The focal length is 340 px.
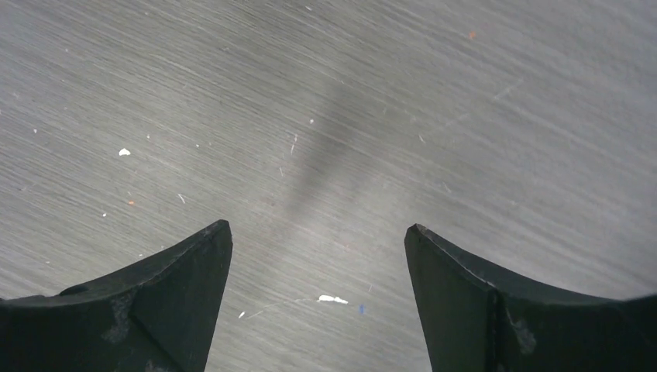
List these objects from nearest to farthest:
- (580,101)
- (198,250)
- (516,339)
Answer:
(516,339)
(198,250)
(580,101)

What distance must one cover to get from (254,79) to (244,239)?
14.2 centimetres

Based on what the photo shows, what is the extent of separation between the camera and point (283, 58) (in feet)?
0.918

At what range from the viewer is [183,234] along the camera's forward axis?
31.1cm

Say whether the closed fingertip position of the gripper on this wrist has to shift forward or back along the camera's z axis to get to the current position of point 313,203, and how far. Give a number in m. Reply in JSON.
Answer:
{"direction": "forward", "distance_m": 0.151}

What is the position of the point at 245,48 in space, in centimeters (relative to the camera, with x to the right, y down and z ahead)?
(-6.6, -11.9, 28.0)

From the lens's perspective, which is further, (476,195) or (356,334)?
(356,334)

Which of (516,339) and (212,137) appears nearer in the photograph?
(516,339)

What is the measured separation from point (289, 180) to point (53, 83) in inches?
8.85

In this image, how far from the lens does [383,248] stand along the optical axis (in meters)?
0.304

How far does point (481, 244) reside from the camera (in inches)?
11.81

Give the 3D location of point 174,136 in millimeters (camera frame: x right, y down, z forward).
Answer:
(-132, -48, 295)

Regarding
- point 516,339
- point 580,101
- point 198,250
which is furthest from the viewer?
point 580,101

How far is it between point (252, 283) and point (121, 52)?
0.234 meters

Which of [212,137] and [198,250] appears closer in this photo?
[198,250]

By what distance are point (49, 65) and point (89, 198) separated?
120 mm

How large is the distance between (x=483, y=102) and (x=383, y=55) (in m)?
0.092

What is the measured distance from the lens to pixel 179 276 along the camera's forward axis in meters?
0.097

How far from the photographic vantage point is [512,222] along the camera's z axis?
29.5cm

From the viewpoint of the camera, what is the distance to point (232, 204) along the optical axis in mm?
303

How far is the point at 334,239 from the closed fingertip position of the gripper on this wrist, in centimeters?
15.8

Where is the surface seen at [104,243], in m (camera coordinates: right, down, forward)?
(-0.208, 0.051, 0.315)

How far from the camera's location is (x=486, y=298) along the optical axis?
0.077 meters

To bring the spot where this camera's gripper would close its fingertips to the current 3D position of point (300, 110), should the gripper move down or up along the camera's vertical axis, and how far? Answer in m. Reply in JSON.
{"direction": "up", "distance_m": 0.086}

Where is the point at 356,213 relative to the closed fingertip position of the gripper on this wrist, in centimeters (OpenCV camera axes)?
(3.2, 0.3, 15.1)

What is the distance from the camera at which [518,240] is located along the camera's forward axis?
0.298 metres

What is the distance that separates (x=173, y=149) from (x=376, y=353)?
0.883ft
